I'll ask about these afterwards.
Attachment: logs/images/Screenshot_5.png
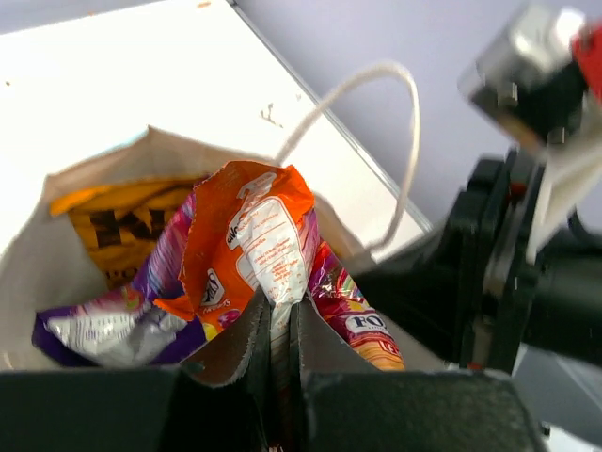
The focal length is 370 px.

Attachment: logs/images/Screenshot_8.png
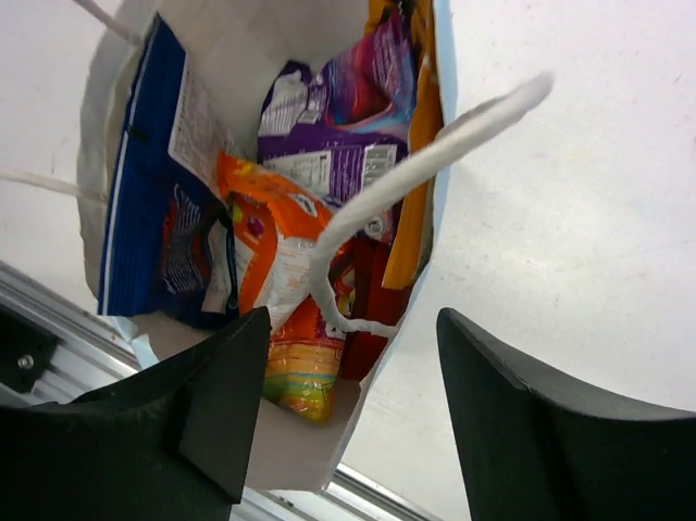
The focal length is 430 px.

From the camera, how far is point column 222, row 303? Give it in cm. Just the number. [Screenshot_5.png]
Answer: 14.7
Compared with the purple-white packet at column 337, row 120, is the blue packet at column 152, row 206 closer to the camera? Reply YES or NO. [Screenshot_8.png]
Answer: YES
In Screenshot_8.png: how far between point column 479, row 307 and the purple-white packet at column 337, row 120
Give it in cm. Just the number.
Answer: 23.9
